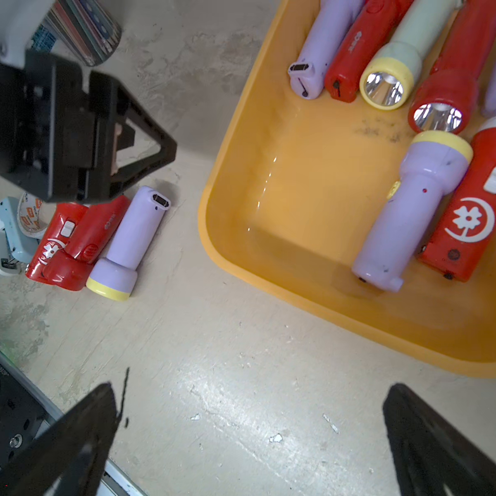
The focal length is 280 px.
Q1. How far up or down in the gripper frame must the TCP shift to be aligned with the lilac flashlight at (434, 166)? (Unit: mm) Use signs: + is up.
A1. +42

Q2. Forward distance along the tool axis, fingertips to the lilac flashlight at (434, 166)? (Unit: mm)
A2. 160

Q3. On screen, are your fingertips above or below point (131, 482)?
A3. above

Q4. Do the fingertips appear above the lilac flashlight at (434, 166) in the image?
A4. no

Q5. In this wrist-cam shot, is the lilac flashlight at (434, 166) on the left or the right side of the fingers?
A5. right

